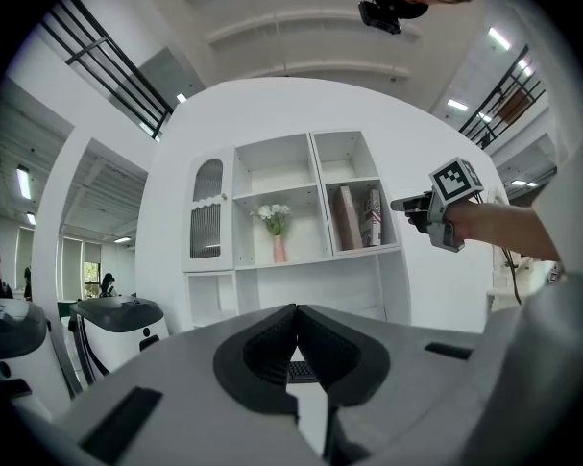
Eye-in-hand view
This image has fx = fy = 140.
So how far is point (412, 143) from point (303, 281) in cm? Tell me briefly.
My estimate is 127.7 cm.
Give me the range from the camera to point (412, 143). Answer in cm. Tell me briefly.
81.2 cm, roughly.
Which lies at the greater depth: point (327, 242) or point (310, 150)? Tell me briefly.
That would be point (310, 150).
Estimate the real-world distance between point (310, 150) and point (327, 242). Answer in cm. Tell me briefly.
About 44.1 cm, straight-line.
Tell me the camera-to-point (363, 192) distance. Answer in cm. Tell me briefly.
Looks like 68.8 cm.
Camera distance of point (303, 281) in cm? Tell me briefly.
Looks like 75.4 cm.
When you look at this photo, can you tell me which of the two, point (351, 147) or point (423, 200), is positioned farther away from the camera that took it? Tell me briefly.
Point (351, 147), by depth.
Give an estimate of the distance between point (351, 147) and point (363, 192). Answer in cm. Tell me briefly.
Looks like 29.7 cm.
